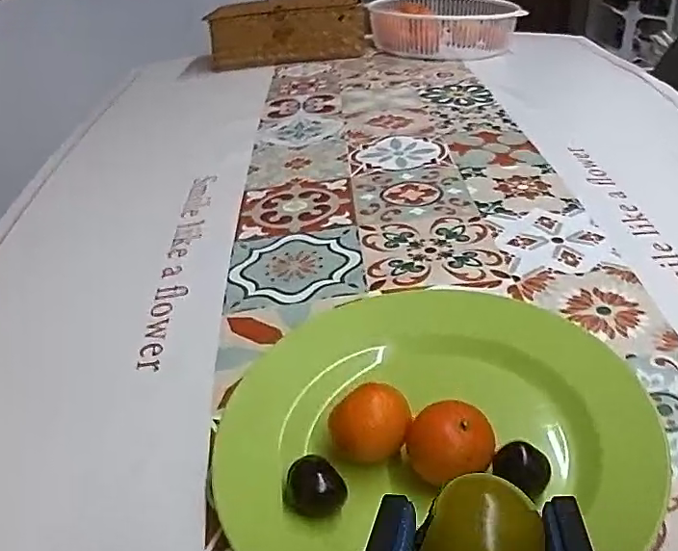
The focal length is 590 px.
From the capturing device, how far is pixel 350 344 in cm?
33.1

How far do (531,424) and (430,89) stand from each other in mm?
581

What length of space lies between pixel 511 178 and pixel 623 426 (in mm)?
311

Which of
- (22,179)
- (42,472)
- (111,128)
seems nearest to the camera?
(42,472)

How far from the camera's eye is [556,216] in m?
0.462

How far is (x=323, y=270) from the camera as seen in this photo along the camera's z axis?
1.391ft

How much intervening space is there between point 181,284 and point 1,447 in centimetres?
17.6

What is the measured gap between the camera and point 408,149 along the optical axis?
0.589 metres

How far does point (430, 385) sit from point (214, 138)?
471 millimetres

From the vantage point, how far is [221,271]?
43.9 centimetres

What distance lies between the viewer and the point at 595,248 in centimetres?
41.9

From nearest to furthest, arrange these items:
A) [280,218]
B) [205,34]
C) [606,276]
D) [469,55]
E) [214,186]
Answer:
[606,276]
[280,218]
[214,186]
[469,55]
[205,34]

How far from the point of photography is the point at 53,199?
60.3 cm

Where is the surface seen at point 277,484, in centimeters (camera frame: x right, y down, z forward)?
(-3.1, 9.4, 26.1)

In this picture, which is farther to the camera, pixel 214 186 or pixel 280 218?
pixel 214 186

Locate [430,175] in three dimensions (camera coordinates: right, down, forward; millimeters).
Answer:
(81, -92, 535)

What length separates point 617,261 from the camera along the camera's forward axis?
0.404 meters

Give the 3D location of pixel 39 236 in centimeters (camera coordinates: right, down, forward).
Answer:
(-29.8, -4.7, 53.4)

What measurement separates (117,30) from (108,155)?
1.318m

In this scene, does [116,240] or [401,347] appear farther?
[116,240]

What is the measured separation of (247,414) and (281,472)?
0.037m

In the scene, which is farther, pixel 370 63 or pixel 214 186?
pixel 370 63

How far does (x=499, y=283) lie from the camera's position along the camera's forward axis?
39.2 centimetres
